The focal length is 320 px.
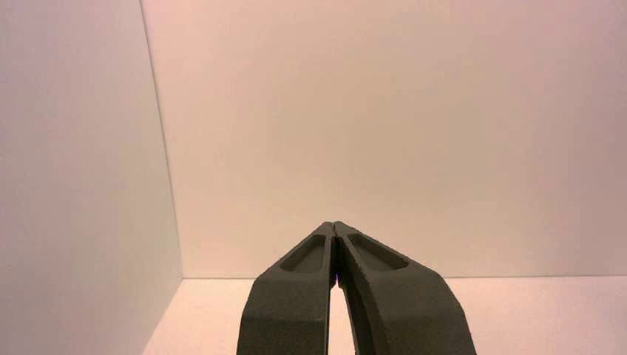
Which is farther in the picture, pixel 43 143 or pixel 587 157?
pixel 587 157

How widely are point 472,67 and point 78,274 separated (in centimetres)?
66.5

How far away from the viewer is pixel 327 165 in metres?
0.61

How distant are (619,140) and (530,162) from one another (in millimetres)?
160

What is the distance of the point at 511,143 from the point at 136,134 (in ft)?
2.17

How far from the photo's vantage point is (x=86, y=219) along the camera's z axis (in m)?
0.41

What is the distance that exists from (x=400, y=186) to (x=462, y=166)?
0.401ft

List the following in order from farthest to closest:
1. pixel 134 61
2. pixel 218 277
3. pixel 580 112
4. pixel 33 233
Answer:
1. pixel 218 277
2. pixel 580 112
3. pixel 134 61
4. pixel 33 233

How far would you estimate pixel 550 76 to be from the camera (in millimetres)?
550

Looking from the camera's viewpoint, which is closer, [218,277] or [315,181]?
[315,181]

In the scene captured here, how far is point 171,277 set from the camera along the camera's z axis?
64.8 cm

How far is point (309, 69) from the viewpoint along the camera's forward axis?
55.0 cm

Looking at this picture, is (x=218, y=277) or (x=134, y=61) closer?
(x=134, y=61)

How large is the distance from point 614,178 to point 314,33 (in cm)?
63.7

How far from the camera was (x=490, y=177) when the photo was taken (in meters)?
0.62

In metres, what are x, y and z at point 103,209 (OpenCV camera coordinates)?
(-0.291, 0.043, 0.442)

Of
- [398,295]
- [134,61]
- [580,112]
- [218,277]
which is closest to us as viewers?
[398,295]

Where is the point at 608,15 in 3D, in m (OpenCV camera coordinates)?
(0.480, -0.267, 0.518)

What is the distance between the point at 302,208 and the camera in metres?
0.65

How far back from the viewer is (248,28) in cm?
53.1

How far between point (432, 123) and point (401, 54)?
0.447 ft

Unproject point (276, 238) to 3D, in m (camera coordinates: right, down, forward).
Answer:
(-0.075, 0.125, 0.673)

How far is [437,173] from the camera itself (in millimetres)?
615
